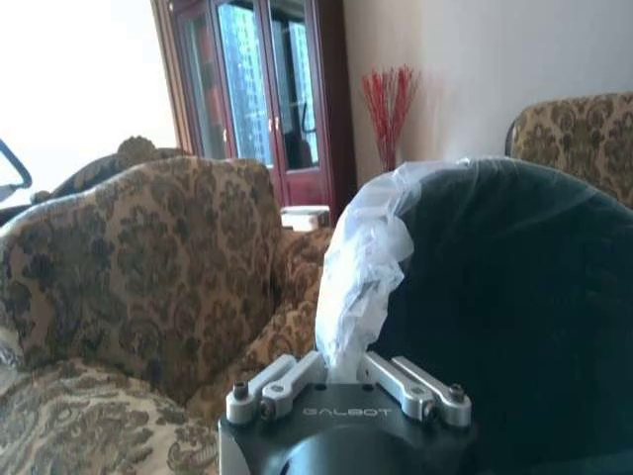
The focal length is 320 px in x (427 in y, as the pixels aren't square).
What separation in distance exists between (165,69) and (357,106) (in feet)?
5.812

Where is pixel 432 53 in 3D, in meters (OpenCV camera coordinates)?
(0.786, -0.972, 2.222)

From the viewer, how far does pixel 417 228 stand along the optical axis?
0.690ft

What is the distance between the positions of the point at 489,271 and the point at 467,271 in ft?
0.052

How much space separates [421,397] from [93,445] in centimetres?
62.1

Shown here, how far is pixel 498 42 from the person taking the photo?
79.31 inches

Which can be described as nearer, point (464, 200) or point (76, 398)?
point (464, 200)

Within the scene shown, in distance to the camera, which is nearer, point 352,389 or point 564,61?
point 352,389

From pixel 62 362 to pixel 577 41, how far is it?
2583mm

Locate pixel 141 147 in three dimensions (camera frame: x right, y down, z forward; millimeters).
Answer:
(-640, -248, 1146)

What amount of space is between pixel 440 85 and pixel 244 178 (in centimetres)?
160.8

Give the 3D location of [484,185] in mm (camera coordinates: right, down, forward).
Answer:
(110, -27, 214)

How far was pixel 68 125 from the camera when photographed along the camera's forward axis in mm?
2273

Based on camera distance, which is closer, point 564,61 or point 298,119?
point 564,61

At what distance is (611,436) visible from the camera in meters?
0.216

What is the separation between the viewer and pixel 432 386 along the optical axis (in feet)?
0.438

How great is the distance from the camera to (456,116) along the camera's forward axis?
2224 mm

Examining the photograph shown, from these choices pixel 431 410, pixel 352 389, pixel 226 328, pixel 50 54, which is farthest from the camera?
pixel 50 54

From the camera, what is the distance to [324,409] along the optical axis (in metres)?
0.133

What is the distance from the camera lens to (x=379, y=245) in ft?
0.566

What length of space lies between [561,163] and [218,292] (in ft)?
5.952

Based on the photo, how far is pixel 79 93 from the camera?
2.335m

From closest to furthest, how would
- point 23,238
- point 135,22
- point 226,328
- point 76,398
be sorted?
point 76,398 → point 23,238 → point 226,328 → point 135,22
